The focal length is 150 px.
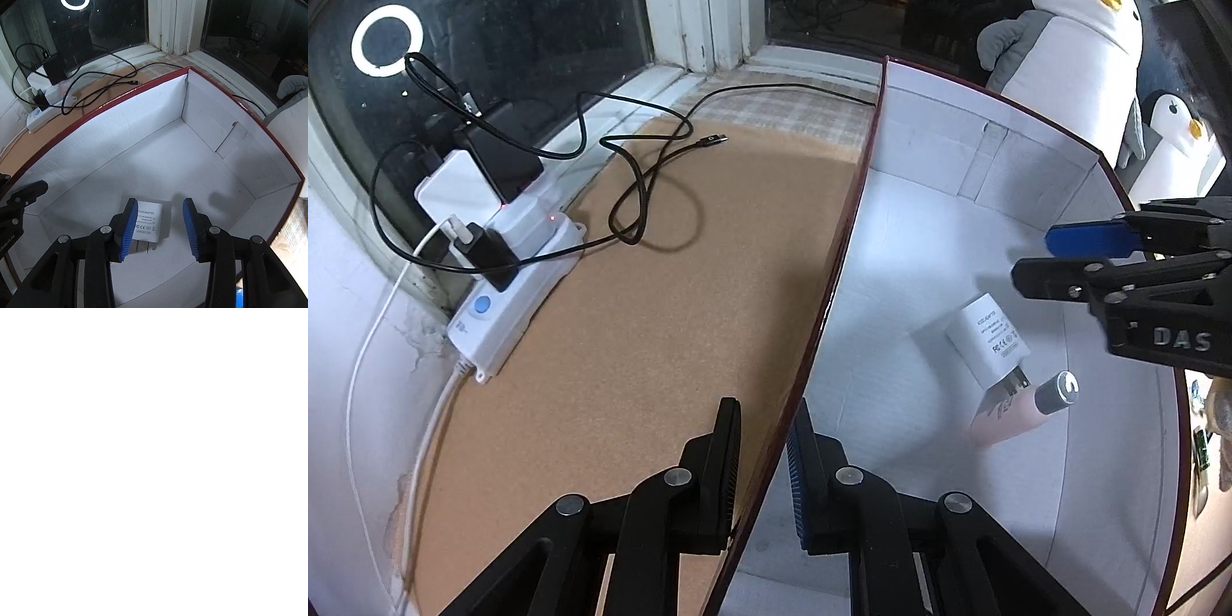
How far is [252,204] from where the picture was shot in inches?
6.61

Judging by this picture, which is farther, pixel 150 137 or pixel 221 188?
pixel 150 137

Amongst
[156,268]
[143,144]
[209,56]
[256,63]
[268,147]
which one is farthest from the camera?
[256,63]

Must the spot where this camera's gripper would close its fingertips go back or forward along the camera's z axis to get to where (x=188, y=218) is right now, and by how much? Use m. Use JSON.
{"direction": "back", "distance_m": 0.035}

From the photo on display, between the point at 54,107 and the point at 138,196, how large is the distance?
25.5 cm

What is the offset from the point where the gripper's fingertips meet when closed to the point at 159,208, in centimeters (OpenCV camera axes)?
(0.0, 1.7, 3.5)

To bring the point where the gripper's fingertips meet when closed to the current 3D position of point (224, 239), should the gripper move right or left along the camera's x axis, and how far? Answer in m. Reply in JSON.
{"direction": "right", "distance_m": 0.031}

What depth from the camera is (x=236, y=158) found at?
176mm

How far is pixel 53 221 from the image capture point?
171 millimetres

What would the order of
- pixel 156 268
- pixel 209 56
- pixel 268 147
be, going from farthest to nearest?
pixel 209 56 > pixel 156 268 > pixel 268 147

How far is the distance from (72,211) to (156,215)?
125 mm

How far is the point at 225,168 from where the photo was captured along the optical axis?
202 mm

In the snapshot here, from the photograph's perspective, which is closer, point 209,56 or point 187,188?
point 187,188

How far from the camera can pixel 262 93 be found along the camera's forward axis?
26.2 centimetres

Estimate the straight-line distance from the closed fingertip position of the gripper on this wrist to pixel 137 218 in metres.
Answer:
0.05

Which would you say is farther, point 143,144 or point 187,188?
point 143,144

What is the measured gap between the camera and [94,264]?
0.05 m

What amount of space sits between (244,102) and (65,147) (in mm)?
346

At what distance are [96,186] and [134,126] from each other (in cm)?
9.9

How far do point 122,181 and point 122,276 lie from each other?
0.13 m

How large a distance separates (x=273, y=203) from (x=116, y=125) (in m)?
0.20

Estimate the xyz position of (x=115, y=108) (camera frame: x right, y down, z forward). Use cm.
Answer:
(-3.9, -4.6, 13.9)

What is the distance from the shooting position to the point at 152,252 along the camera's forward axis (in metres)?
0.15

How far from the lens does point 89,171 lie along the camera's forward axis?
0.628 feet

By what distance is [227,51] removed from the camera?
0.40 m

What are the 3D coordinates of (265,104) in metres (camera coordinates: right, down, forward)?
(0.258, -0.123, 0.256)

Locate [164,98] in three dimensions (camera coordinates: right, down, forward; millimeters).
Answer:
(13, -71, 180)
